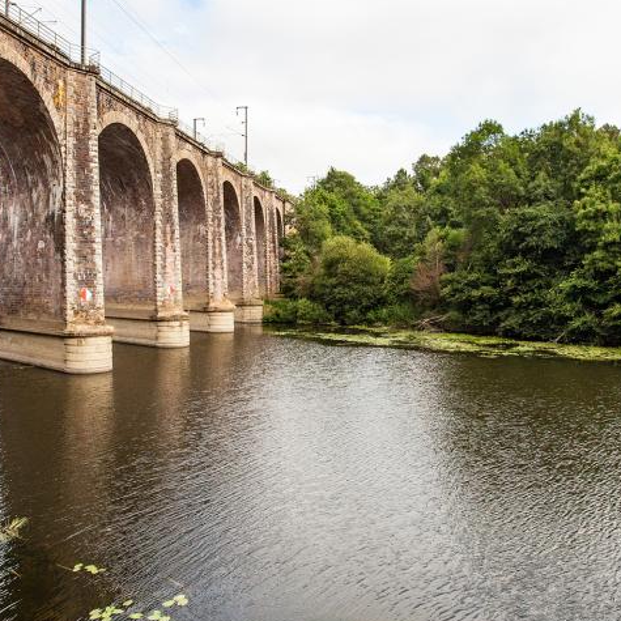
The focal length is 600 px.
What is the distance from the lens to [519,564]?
827cm

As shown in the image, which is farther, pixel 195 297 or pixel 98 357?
pixel 195 297

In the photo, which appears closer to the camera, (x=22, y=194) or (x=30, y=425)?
(x=30, y=425)

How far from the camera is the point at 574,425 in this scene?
15.6 m

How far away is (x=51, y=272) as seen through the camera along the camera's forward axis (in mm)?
22783

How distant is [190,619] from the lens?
678 centimetres

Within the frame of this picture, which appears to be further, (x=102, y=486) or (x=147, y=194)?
(x=147, y=194)

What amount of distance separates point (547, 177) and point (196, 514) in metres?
33.1

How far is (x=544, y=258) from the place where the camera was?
113 ft

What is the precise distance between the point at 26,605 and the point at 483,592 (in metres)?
5.33

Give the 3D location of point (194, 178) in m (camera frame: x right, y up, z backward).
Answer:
(-7.21, 8.20, -36.94)

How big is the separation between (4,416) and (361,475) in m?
9.81

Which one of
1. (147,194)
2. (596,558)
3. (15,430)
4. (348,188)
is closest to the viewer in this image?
(596,558)

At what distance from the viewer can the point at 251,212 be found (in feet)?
160

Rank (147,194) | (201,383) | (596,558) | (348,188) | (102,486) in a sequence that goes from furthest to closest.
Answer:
(348,188) → (147,194) → (201,383) → (102,486) → (596,558)

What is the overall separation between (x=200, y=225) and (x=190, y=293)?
14.6ft

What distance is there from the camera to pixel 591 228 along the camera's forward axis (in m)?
31.2

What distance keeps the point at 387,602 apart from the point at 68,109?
20.9 meters

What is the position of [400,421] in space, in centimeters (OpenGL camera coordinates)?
(238, -292, -1609)

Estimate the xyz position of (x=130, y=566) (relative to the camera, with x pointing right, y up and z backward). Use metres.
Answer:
(-2.33, -3.30, -7.93)

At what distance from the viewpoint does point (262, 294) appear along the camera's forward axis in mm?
55136

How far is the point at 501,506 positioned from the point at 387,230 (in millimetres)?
48433

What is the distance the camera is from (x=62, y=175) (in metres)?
22.0
